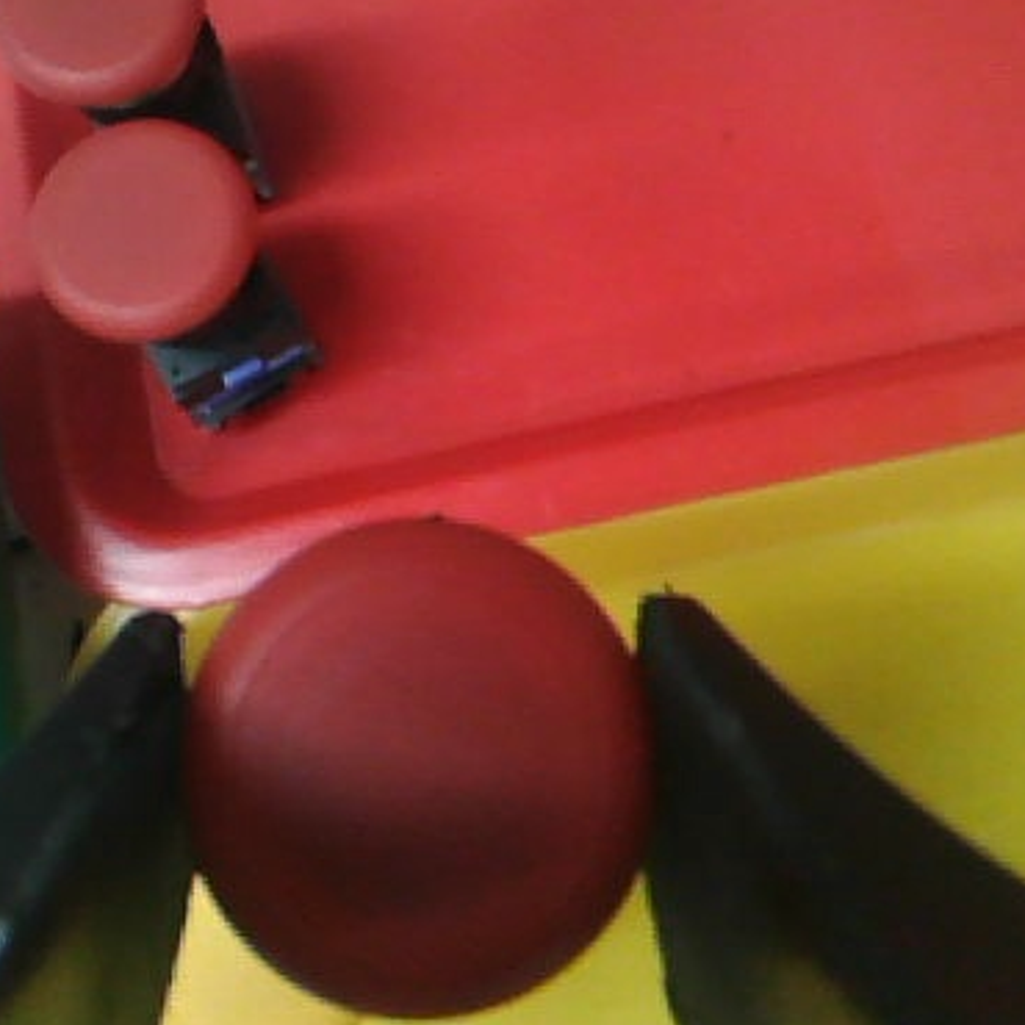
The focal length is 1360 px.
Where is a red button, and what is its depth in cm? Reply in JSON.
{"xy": [416, 760], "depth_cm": 9.7}
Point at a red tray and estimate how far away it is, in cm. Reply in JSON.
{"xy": [765, 95], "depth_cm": 30.5}
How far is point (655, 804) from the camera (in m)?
0.103
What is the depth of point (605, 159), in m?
0.304
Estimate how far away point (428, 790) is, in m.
0.096
